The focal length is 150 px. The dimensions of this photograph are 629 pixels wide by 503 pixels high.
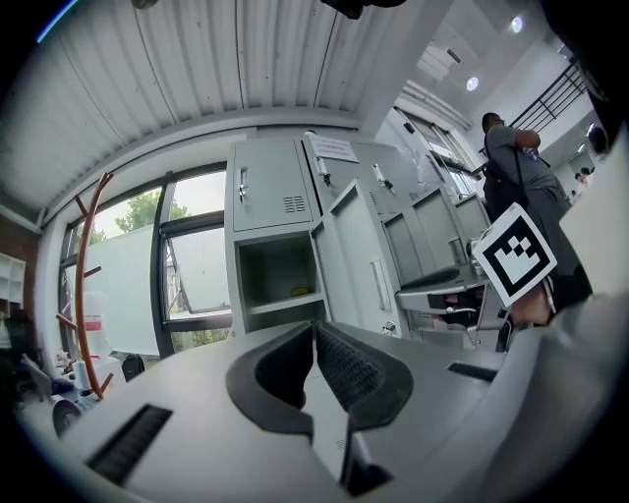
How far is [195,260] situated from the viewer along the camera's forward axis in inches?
44.40

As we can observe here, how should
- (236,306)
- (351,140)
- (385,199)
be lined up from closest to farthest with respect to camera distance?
1. (236,306)
2. (385,199)
3. (351,140)

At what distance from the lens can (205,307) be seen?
1078 mm

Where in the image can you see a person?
[512,169]

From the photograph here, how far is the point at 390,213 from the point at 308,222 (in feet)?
1.152

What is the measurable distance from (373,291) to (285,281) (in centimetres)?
58.7

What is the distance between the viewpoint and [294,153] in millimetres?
571

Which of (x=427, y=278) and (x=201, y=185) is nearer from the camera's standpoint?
(x=427, y=278)

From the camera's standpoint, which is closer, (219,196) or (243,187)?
(243,187)

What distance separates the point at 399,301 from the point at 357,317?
0.134 meters

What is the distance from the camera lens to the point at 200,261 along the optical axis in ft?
3.723

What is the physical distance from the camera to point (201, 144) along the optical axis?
1081 millimetres

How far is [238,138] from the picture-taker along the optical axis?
116.0 centimetres

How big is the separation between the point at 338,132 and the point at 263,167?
56.16 inches

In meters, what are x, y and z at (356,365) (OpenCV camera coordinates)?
(0.022, 0.061, 0.064)

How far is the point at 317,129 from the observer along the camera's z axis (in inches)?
54.18

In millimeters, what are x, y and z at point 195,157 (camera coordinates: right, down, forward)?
(-1247, -966, 1176)

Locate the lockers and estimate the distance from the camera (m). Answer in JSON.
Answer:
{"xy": [271, 226], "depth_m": 0.469}

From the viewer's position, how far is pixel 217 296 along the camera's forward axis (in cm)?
111.4
